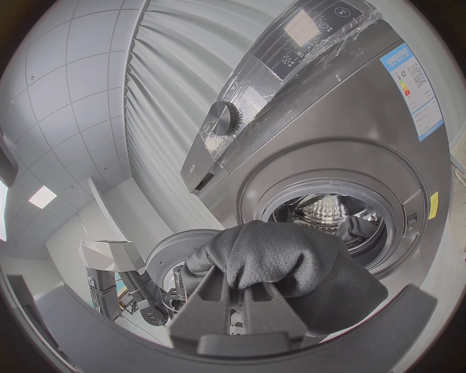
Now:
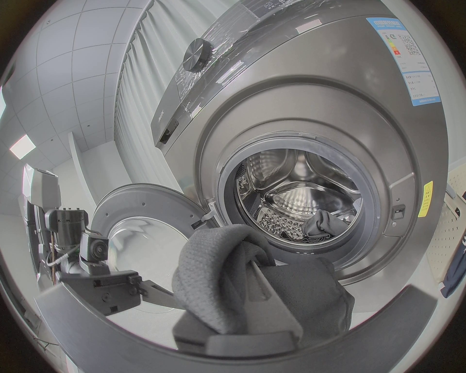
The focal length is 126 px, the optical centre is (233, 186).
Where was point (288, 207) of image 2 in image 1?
[318, 215]
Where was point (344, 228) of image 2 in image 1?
[373, 229]
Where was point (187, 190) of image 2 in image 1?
[229, 226]
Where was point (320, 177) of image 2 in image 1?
hidden
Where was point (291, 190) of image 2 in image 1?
[318, 201]
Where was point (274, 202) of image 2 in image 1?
[305, 214]
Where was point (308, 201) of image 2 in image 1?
[336, 206]
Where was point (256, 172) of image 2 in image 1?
hidden
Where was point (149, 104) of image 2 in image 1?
[161, 141]
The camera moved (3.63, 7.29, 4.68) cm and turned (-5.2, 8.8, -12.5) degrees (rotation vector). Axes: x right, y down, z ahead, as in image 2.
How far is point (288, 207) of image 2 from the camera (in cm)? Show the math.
In image 1: (318, 215)
Lens distortion: too large to triangulate
Estimated depth ~ 54.2 cm
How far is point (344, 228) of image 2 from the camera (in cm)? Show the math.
In image 1: (373, 229)
Lens distortion: too large to triangulate
Estimated depth ~ 27.1 cm
